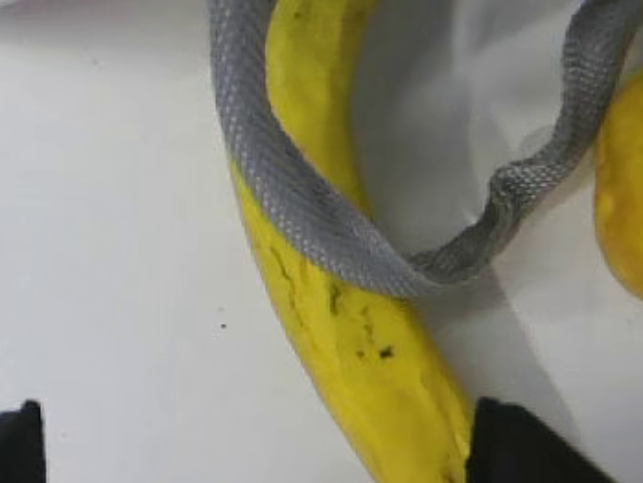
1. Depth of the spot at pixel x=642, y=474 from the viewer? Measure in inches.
10.7 in
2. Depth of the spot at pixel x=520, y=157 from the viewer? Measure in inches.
10.6 in
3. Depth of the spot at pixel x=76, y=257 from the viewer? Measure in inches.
10.7 in
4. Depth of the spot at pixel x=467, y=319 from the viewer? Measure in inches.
10.7 in
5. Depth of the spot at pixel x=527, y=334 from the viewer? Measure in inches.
10.7 in
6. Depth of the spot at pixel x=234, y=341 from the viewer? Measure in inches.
10.7 in
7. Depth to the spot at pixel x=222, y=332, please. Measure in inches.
10.7 in
